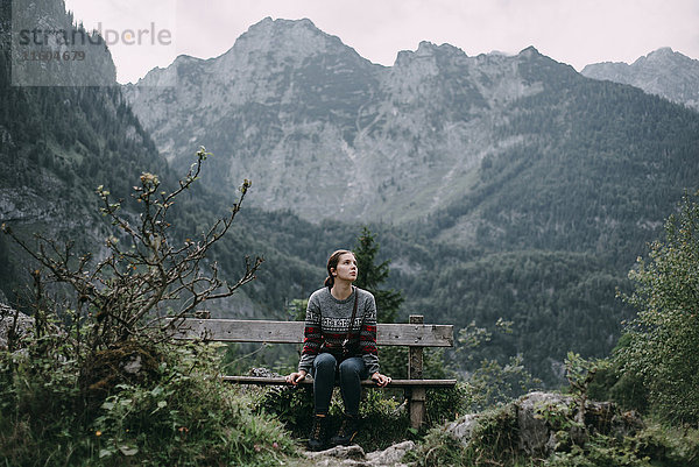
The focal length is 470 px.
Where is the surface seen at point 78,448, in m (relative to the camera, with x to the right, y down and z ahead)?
(-1.76, 1.40, 3.06)

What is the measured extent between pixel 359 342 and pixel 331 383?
1.78 feet

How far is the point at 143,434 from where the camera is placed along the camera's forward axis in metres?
3.16

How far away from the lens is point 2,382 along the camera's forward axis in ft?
10.5

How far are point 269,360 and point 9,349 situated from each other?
7598 cm

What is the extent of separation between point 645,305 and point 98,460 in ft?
75.5

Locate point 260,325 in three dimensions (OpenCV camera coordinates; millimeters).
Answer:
(-1112, 1148, 5855)

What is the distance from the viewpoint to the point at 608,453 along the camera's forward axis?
3148mm

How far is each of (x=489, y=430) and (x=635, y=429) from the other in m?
1.06

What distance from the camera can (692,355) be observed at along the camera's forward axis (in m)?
16.7

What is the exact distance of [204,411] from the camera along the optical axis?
3.52 m

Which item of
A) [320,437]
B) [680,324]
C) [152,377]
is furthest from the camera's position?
[680,324]

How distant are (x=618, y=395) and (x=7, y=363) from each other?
929 inches

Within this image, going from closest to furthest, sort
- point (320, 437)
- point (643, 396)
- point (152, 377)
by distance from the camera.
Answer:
point (152, 377), point (320, 437), point (643, 396)

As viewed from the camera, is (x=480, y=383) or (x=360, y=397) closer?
(x=360, y=397)

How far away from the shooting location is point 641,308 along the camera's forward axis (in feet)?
68.6

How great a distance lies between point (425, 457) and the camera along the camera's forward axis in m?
4.02

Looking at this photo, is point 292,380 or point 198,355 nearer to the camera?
point 198,355

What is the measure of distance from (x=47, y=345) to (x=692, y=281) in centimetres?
2175

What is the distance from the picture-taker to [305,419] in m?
5.21

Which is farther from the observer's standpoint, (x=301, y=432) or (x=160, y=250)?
(x=301, y=432)

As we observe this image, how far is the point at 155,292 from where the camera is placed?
12.3 ft

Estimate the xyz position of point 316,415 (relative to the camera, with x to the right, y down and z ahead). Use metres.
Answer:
(-0.33, 1.78, 4.60)
